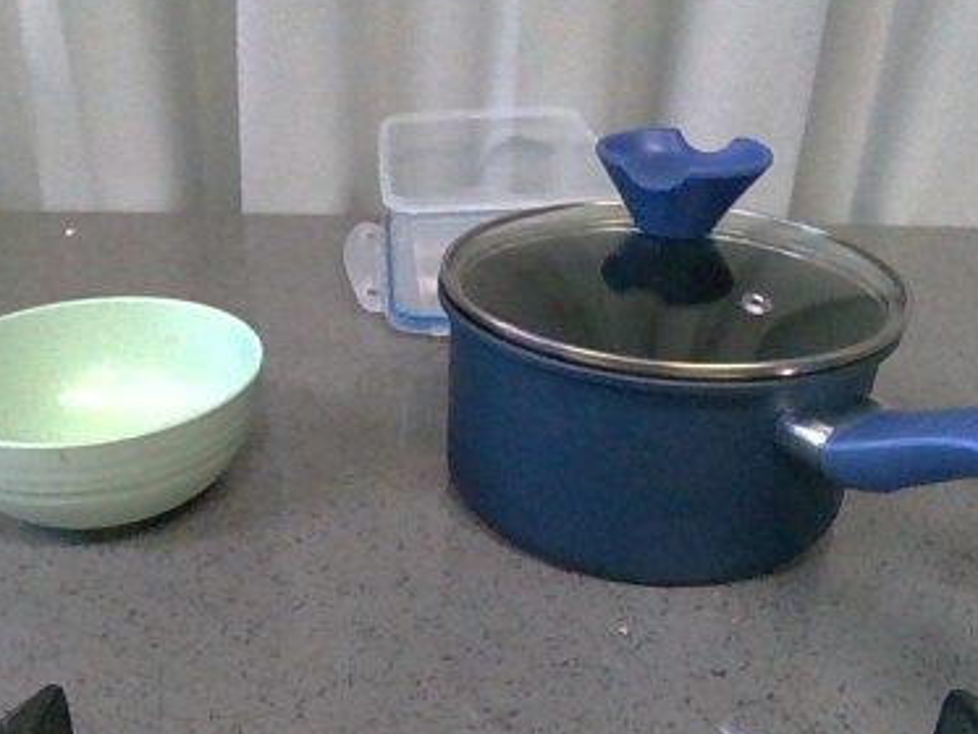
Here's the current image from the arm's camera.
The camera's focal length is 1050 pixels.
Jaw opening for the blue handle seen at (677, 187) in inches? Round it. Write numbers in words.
Two inches.

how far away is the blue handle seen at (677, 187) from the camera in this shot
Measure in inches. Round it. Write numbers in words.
Fourteen inches.

